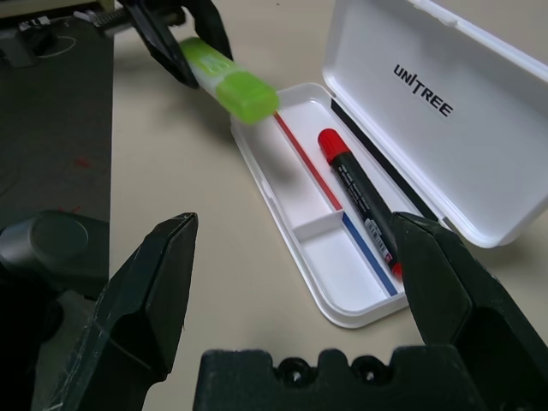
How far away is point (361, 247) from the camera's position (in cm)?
19.7

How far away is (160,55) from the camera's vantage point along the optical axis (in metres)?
0.24

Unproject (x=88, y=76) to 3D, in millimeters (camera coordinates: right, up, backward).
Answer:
(-976, 700, -1822)

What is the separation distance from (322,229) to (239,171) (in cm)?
8.1

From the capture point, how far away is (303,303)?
18.7cm

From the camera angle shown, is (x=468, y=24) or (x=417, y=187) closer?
(x=468, y=24)

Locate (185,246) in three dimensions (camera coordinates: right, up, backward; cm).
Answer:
(-2.6, -1.3, -10.6)

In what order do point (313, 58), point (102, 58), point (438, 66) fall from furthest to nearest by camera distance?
point (102, 58) → point (313, 58) → point (438, 66)

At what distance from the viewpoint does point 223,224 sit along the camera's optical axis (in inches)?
8.79

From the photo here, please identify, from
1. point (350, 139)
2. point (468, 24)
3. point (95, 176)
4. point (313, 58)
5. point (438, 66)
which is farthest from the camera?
point (95, 176)

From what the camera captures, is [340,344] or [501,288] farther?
[340,344]

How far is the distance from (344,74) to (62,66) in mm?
2181

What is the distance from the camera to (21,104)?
171.3 cm

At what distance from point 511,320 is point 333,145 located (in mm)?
178

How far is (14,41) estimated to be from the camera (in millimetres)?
1834

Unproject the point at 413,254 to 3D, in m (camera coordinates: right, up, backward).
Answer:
(0.045, -0.015, -0.103)

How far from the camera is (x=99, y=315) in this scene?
0.242ft

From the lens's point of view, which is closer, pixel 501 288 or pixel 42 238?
pixel 501 288

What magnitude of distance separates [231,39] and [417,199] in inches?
11.04

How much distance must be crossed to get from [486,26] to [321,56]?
179mm

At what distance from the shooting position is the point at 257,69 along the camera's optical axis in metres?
0.34

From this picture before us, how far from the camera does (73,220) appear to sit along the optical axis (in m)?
0.39

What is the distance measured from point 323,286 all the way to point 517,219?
0.326 ft
